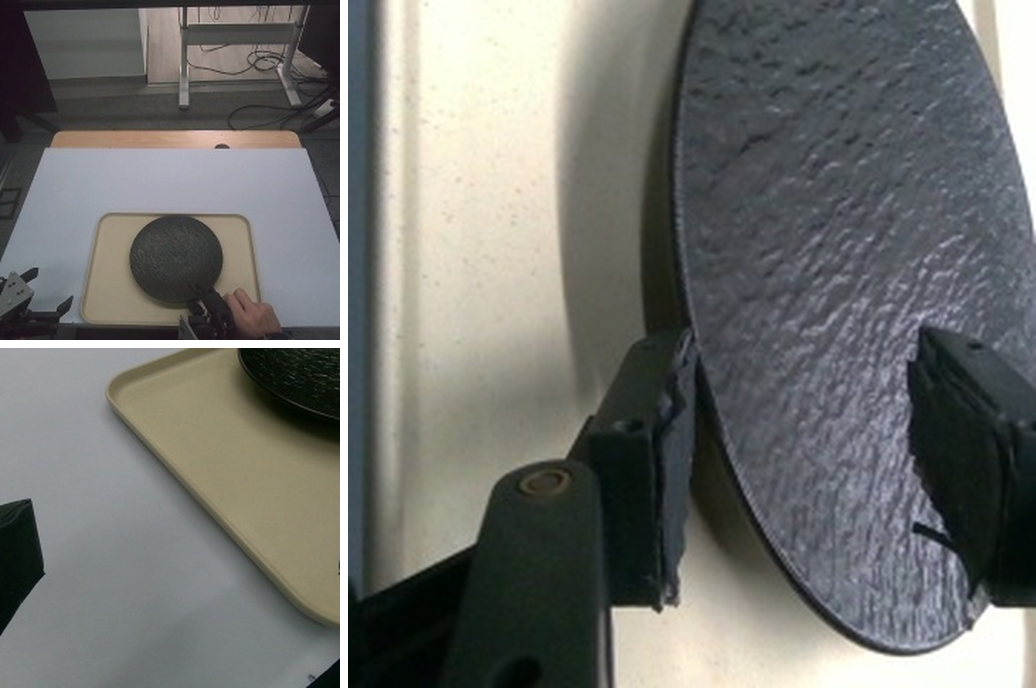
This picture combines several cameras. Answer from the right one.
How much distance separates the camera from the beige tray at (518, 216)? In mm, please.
115 mm

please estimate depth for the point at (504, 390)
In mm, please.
111 mm

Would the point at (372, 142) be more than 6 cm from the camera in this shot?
yes

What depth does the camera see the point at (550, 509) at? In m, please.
0.066 m

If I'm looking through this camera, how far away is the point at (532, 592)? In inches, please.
2.2 in

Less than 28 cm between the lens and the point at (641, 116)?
yes

